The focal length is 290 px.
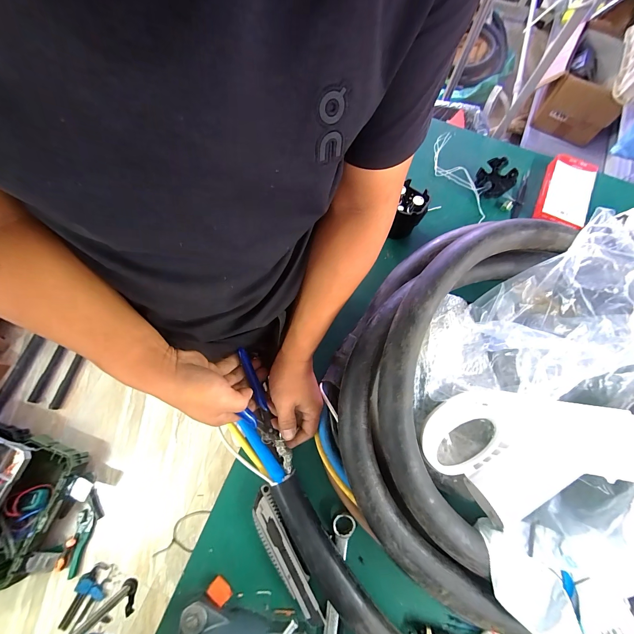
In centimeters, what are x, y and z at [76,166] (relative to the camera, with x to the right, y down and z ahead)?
(-13.4, -8.4, 15.9)

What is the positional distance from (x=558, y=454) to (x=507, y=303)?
0.199 metres

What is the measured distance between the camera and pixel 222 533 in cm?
38.8

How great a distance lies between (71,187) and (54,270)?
0.132 metres

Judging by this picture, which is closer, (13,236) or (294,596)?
(13,236)

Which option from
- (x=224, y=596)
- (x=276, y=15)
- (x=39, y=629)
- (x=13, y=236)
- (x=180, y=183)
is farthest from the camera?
(x=39, y=629)

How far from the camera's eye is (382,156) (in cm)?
24.7

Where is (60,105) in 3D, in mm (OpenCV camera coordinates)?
(-121, -100, 135)

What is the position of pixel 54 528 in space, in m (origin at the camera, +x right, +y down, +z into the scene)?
(-1.025, 0.827, 1.117)

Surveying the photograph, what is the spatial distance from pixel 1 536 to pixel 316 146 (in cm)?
181.3

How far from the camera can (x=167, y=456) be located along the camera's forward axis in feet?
3.930

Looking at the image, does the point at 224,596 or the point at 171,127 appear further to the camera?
the point at 224,596

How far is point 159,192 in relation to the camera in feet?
0.581

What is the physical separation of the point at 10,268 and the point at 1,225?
0.118ft

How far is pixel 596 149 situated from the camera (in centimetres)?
161.9

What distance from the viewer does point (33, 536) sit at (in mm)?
1051

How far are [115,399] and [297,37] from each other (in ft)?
4.945

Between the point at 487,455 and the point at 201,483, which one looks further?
the point at 201,483

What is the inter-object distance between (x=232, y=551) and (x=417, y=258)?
0.487 meters

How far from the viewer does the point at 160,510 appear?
1.144 metres

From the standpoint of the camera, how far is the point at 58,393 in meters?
1.249

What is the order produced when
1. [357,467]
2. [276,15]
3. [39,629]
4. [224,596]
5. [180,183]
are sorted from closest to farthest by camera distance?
[276,15]
[180,183]
[357,467]
[224,596]
[39,629]

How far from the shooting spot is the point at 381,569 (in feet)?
1.234
